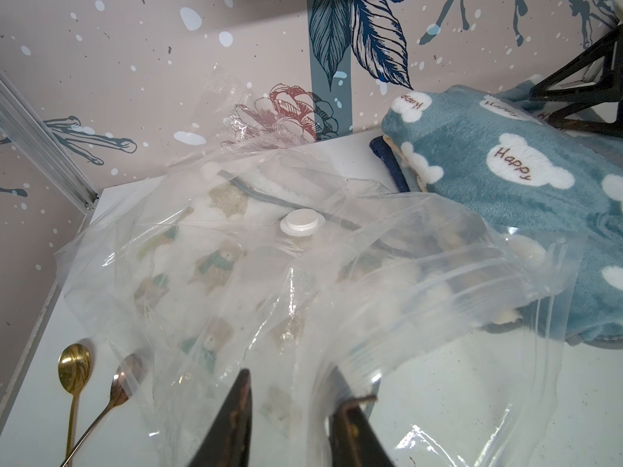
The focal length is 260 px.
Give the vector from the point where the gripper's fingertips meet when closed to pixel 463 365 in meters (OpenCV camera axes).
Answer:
(0.176, 0.089, 0.217)

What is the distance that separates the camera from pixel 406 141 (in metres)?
0.397

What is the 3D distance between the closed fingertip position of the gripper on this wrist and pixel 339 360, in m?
0.190

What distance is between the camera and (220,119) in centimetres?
54.1

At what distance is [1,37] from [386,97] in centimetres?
69.7

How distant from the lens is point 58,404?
29.7 centimetres

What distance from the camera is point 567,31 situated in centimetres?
61.4

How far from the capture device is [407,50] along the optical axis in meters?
0.554

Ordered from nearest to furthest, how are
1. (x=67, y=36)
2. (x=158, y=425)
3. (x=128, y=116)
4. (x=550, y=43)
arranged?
(x=158, y=425)
(x=67, y=36)
(x=128, y=116)
(x=550, y=43)

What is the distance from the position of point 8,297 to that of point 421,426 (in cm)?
60.7

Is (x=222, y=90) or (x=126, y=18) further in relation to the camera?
(x=222, y=90)

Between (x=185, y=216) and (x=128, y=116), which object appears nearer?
(x=185, y=216)

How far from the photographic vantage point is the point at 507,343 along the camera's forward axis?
1.066 feet

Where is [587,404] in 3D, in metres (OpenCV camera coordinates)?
(0.269, 0.157, 0.289)

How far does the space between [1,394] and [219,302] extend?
1.189 feet

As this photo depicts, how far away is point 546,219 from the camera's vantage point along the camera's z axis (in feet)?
0.903

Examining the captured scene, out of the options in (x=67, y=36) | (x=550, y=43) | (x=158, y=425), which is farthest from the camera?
(x=550, y=43)

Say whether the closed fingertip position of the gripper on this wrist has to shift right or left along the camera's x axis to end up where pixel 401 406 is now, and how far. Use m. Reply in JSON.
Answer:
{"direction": "right", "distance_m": 0.102}

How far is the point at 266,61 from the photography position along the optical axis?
1.625ft

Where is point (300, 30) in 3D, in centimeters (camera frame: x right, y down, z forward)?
(-2.3, -35.0, 47.7)

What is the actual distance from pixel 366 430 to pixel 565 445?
1.075 feet

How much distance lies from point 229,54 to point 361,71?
0.887ft

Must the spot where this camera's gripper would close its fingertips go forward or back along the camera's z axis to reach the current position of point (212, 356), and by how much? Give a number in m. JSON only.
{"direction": "forward", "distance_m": 0.199}

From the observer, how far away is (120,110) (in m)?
0.476

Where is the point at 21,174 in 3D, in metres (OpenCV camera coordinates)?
(-0.530, -0.100, 0.426)

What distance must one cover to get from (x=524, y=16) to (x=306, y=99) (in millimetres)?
464

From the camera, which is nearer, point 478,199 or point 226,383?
point 226,383
